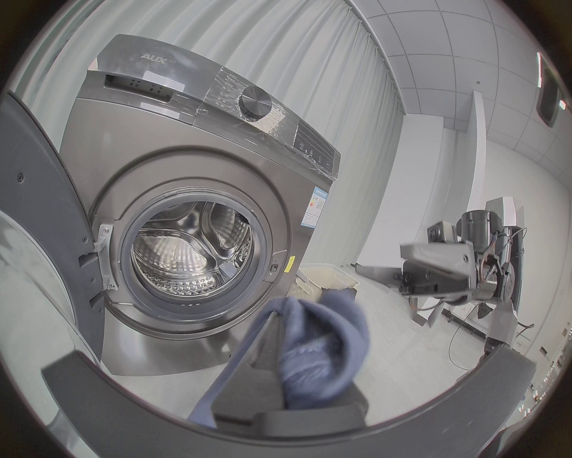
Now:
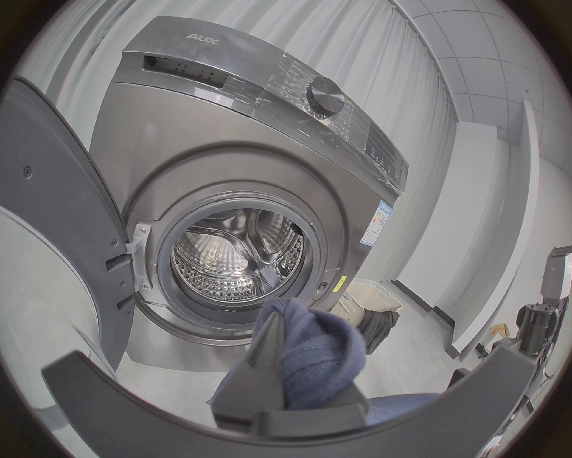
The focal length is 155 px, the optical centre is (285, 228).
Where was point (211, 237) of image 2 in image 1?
[168, 239]
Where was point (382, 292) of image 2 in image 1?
[339, 273]
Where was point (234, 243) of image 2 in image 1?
[191, 242]
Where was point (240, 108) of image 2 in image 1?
[184, 117]
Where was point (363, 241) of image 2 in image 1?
[304, 223]
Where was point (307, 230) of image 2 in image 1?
[249, 217]
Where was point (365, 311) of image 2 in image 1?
[322, 290]
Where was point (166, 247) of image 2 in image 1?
[127, 243]
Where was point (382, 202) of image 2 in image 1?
[316, 188]
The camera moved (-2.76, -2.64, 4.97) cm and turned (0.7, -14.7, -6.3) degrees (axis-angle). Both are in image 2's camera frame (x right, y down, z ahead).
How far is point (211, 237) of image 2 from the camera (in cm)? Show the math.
Match in image 1: (168, 239)
Lens distortion: too large to triangulate
Estimated depth ~ 52.0 cm
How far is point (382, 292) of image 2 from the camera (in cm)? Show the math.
Match in image 1: (339, 273)
Lens distortion: too large to triangulate
Estimated depth ~ 80.2 cm
